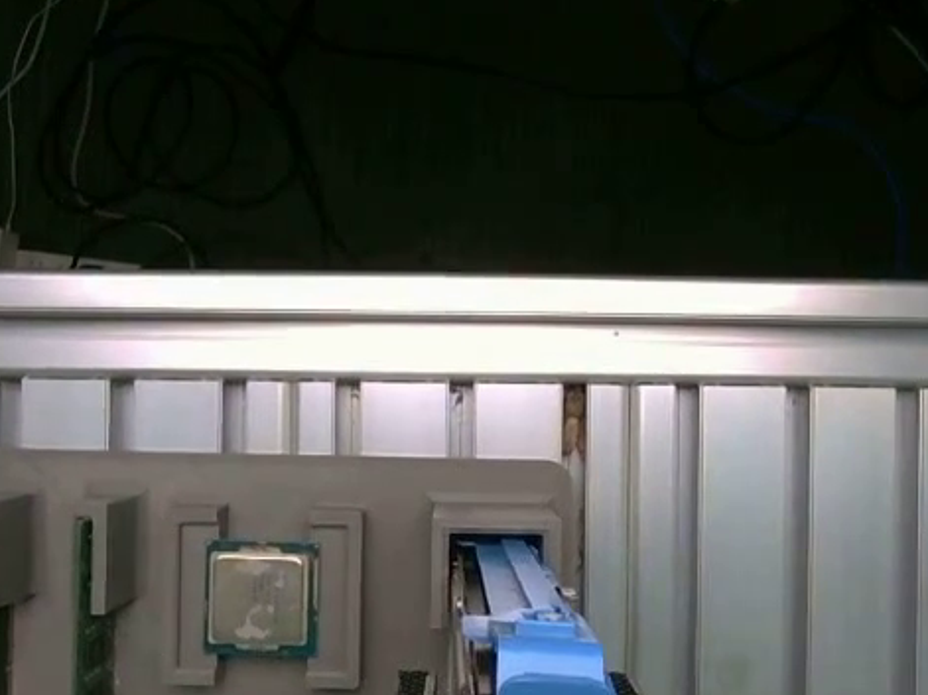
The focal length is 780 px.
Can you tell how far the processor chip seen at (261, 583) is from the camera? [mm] approx. 252 mm
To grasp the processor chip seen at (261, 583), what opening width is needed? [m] approx. 0.035 m
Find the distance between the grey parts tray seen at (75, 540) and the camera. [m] approx. 0.239 m
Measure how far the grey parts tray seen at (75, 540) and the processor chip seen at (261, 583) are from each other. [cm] approx. 5.8 cm
